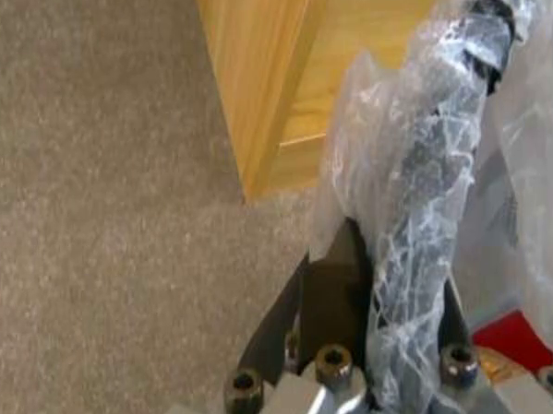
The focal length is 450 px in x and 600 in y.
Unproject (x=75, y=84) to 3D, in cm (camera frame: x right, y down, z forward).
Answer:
(-19.5, -8.9, 47.1)

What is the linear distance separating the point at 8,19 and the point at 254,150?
0.26m

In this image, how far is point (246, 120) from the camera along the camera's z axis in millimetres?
429

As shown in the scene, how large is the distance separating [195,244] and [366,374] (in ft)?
1.19

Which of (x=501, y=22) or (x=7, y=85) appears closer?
(x=501, y=22)

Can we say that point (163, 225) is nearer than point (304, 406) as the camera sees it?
No

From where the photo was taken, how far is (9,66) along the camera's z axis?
1.513ft

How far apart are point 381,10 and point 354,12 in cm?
3.6

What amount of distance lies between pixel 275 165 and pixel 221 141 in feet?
0.27

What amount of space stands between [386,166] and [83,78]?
17.15 inches

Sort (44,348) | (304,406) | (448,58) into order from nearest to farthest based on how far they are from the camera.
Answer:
(304,406) → (448,58) → (44,348)

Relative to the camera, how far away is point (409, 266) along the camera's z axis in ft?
0.31

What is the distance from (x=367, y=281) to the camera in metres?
0.11

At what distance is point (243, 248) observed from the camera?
1.497 ft

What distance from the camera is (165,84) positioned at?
49.5 cm

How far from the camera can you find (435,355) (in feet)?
0.31

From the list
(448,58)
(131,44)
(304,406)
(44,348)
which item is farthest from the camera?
(131,44)

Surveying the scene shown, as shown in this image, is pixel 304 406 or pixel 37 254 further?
pixel 37 254

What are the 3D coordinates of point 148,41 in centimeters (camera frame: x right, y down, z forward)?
(-13.4, -13.1, 50.7)

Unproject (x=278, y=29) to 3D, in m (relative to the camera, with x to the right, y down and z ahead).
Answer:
(0.002, -0.098, 0.343)

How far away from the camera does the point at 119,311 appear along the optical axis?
412 mm

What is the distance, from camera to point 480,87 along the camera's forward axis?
10.1 cm

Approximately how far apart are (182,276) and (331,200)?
12.38 inches
